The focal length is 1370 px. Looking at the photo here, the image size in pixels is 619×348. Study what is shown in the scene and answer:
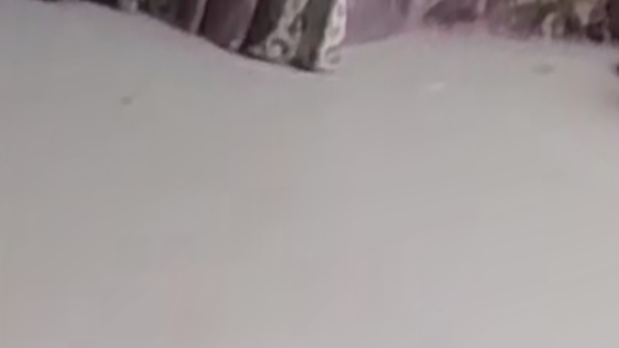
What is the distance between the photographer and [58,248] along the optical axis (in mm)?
1508

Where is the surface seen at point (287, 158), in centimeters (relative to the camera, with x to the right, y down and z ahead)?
(-2.0, -1.4, 127.2)

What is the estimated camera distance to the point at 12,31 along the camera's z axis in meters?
1.398

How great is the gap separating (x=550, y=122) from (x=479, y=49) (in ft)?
0.352

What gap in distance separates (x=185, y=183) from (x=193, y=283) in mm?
110

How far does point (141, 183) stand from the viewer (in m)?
1.433

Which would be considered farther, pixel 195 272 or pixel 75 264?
pixel 75 264

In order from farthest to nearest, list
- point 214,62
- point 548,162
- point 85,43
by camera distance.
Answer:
point 85,43 > point 214,62 > point 548,162

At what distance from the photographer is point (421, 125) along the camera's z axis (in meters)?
1.167

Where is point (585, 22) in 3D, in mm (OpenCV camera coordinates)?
(247, -136, 1228)

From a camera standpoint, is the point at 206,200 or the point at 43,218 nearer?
the point at 206,200

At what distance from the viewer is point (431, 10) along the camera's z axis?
4.055ft

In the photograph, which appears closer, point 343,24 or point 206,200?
point 343,24

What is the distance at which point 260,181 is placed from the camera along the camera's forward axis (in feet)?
4.278

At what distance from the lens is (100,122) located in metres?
1.398

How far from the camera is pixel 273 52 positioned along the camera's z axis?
1.241 m

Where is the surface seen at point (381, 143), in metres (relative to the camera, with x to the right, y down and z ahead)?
(0.062, -0.026, 1.179)

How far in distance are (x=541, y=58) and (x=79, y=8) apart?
0.475 metres

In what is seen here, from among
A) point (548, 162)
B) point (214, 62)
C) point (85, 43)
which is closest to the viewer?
point (548, 162)

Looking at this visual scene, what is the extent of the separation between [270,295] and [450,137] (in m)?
0.237

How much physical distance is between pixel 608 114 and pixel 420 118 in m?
0.160

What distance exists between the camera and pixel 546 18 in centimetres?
123.4

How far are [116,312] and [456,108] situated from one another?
1.714ft
